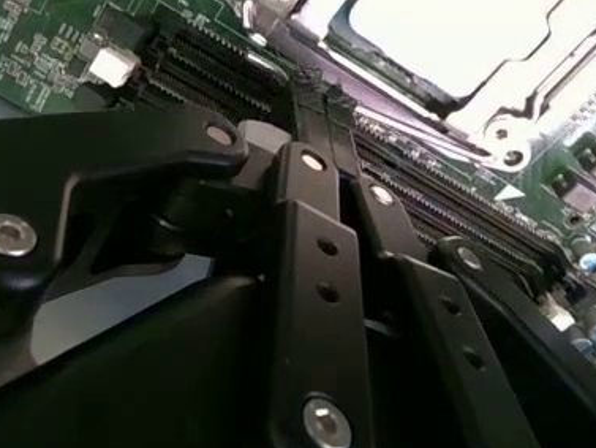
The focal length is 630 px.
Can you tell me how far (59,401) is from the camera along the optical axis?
0.061 m

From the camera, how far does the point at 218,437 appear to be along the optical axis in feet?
0.219

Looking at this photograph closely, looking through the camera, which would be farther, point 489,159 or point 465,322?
point 489,159

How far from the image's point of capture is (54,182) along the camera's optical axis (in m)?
0.080

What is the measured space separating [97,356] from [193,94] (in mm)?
103

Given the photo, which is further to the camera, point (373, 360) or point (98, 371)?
point (373, 360)

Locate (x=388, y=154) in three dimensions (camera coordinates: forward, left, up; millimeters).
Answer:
(174, -25, 19)

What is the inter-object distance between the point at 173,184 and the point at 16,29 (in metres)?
0.081

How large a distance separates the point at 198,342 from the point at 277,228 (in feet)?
0.080

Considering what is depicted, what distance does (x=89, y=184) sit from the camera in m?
0.086

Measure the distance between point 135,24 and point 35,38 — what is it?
3.5 cm

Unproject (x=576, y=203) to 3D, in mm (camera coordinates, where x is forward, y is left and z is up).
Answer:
(180, -78, 6)

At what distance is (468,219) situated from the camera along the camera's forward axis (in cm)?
19.0

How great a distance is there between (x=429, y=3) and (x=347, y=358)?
9.8 cm

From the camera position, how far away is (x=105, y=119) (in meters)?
0.097

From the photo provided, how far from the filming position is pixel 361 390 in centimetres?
7.2

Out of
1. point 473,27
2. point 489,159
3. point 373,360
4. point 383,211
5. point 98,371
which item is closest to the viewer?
point 98,371

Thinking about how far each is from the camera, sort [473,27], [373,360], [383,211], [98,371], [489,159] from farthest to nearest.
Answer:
1. [489,159]
2. [473,27]
3. [383,211]
4. [373,360]
5. [98,371]

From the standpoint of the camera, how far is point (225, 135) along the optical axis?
0.369 feet

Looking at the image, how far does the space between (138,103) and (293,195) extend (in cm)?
6.9

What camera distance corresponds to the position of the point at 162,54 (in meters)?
0.142

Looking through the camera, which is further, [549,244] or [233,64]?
[549,244]

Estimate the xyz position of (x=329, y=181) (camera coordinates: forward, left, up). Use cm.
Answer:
(11.5, -0.6, 0.8)
